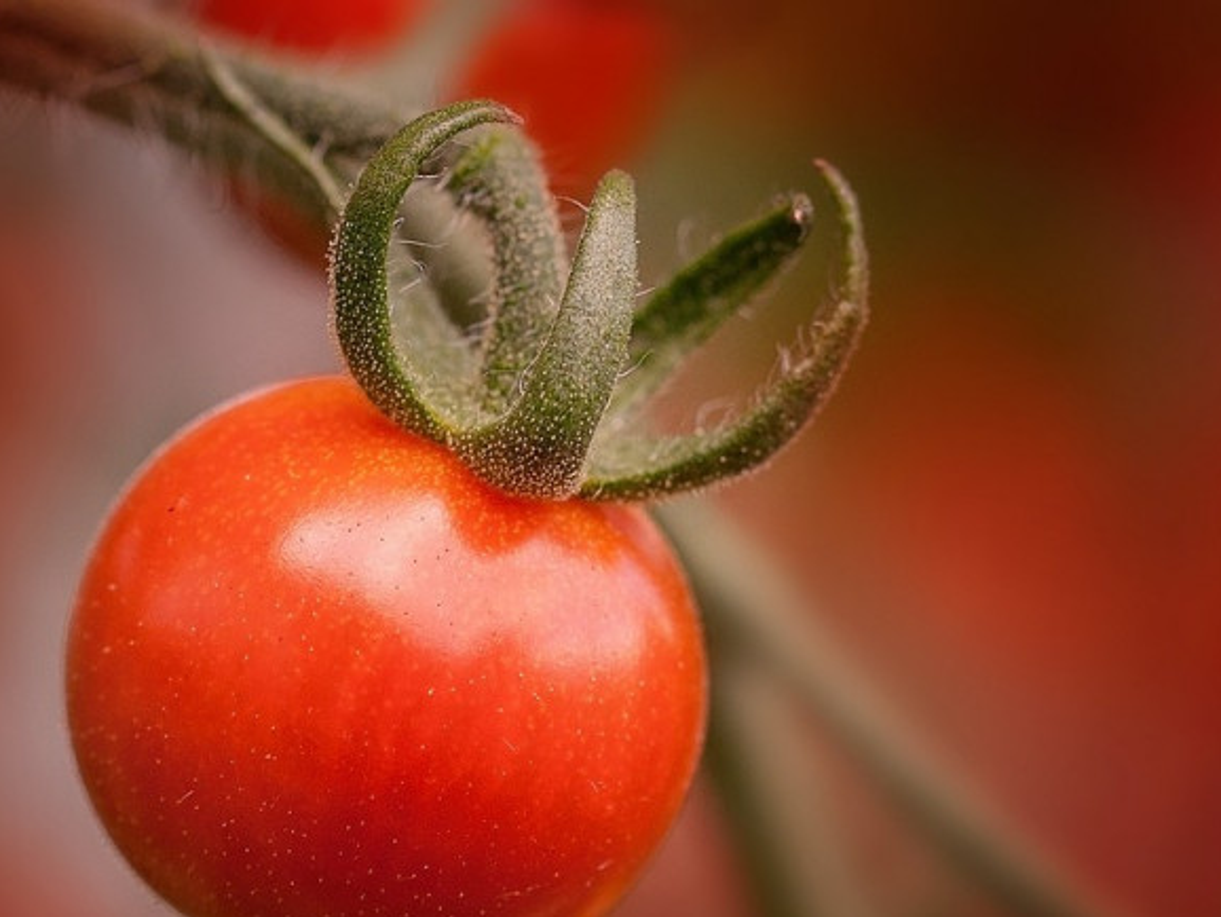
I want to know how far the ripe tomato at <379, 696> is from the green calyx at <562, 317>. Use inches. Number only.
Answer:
0.6
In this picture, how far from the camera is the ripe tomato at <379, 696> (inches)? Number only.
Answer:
4.1
